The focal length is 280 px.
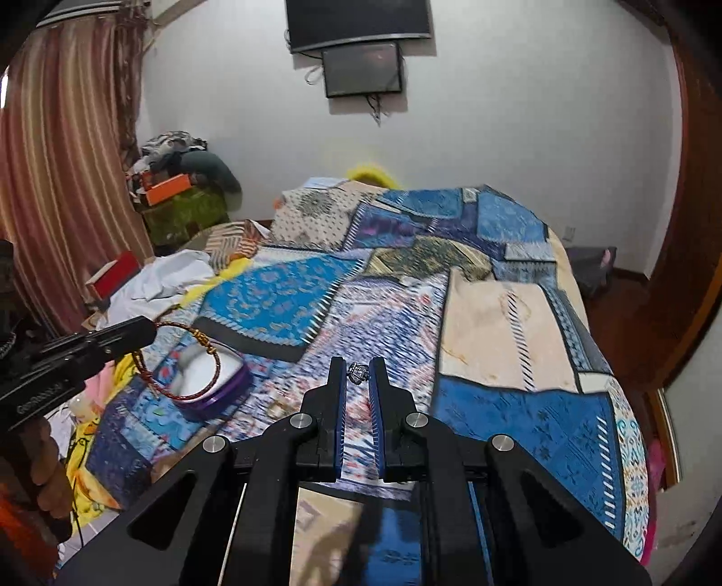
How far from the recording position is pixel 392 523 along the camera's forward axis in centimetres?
12.5

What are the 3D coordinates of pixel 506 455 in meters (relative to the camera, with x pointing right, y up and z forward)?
(0.042, -0.043, 0.058)

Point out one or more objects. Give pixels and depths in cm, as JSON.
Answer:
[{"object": "bedspread", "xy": [496, 325], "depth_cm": 31.7}]

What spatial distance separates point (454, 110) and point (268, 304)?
52.93 inches

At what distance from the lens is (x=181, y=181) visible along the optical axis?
129.1 cm

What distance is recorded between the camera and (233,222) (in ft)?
3.698

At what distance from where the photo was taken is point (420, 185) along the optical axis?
1.419 metres

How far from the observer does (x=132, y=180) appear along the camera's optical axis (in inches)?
51.03

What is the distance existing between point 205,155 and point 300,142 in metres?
0.602

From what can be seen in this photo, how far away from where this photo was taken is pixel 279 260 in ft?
2.204

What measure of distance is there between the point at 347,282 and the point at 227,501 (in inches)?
15.05

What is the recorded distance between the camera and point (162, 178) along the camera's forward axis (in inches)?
49.44

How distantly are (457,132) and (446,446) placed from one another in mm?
1516

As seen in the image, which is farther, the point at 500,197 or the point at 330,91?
the point at 330,91

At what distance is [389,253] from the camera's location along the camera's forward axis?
539 mm

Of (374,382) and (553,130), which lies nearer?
(374,382)

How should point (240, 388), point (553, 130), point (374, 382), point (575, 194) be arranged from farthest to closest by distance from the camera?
1. point (575, 194)
2. point (553, 130)
3. point (240, 388)
4. point (374, 382)

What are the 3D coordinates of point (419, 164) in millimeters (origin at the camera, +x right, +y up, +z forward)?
(362, 718, 1347)
